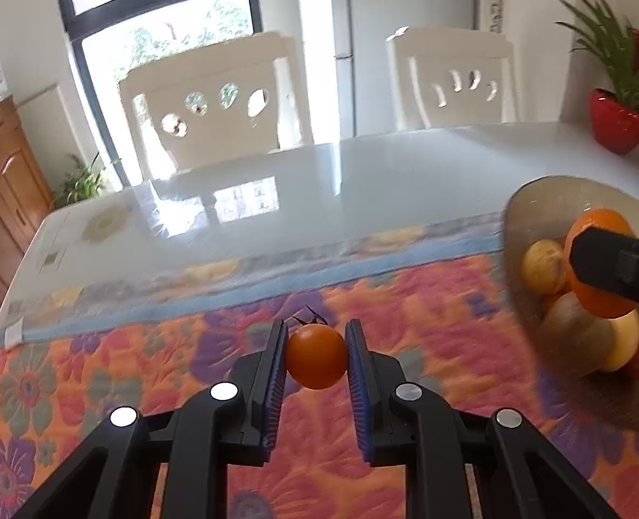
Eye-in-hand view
Taking depth into account, the floral cloth at (314, 473) and the small orange tomato at (316, 356) are 0.126 meters apart.
The straight-line distance between the bowl at (560, 200) and the glossy white table at (369, 172) is 0.250 meters.
The range from the camera to point (453, 63) is 0.574 meters.
The small orange tomato at (316, 356) is at a depth of 0.107 meters.
The direct distance between point (145, 449) and point (501, 419) works out to 0.085 meters.
